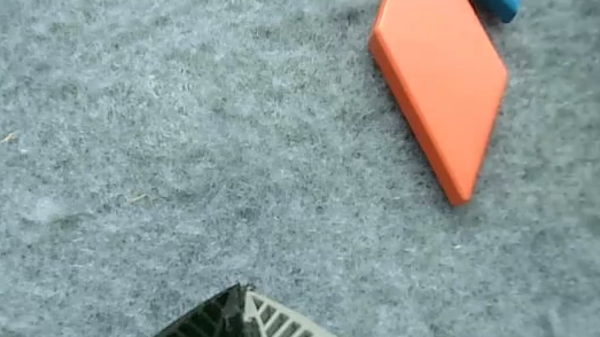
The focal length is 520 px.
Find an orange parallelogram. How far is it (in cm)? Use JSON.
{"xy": [438, 65], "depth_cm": 12.7}
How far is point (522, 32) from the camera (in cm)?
13.6
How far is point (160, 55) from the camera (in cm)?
14.1
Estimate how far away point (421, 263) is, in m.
0.132
